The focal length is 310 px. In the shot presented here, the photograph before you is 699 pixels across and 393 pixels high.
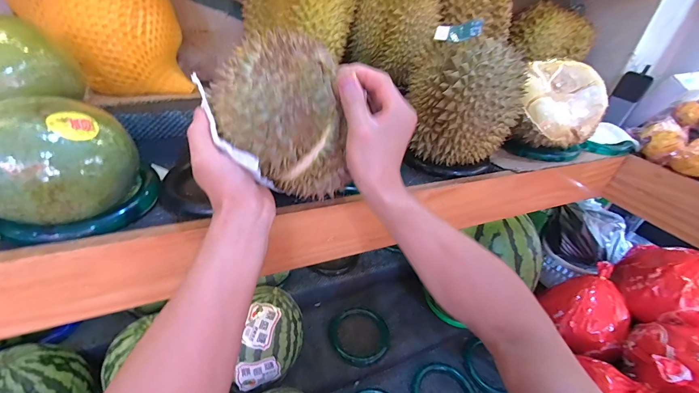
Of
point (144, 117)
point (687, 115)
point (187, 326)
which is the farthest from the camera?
point (687, 115)

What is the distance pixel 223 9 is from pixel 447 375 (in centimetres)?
90.2

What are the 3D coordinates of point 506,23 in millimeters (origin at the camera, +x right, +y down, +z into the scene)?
(315, -347, 627)

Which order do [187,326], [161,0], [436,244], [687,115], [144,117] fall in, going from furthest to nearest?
[687,115] → [161,0] → [144,117] → [436,244] → [187,326]

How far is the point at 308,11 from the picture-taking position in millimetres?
472

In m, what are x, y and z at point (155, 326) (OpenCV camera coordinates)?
(-0.150, 0.101, 0.242)

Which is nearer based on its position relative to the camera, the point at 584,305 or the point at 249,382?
the point at 249,382

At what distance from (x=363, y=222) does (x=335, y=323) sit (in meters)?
0.435

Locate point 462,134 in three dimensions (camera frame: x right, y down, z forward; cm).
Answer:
(16.1, -8.8, 44.4)

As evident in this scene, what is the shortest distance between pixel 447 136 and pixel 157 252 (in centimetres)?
39.5

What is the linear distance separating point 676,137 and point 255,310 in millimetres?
846

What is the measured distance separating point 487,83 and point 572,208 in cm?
63.3

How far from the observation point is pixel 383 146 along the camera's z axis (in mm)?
303

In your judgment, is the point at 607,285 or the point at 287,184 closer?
the point at 287,184

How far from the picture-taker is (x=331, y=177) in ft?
1.145

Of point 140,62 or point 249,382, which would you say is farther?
point 249,382

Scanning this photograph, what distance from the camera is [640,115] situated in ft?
2.334

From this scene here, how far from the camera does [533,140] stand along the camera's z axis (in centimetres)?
54.7

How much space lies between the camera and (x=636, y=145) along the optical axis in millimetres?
643

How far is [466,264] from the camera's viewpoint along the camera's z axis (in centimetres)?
34.4

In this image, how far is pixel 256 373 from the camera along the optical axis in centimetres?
55.6

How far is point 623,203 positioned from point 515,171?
332mm

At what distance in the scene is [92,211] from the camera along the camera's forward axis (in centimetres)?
30.7
